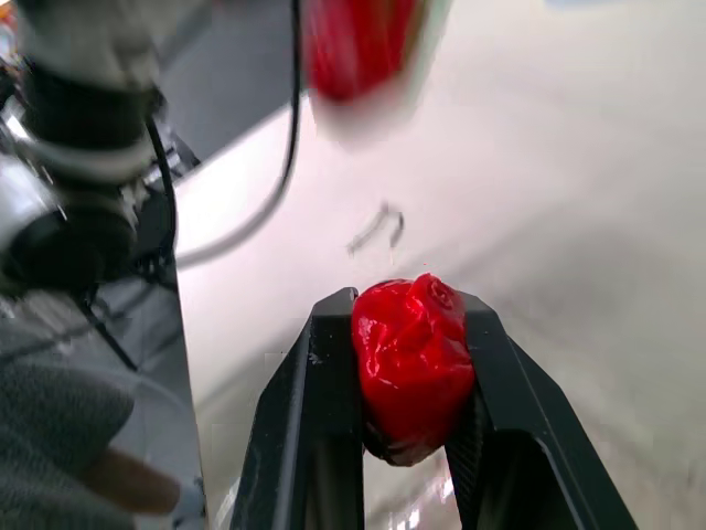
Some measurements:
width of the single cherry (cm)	1.7
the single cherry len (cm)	2.9
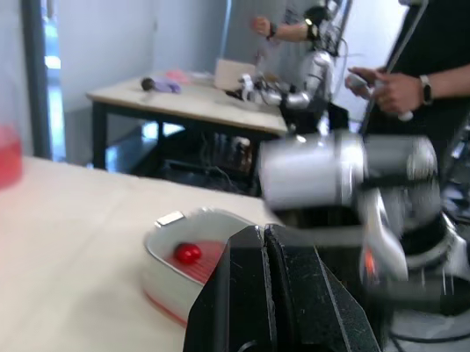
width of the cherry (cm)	3.4
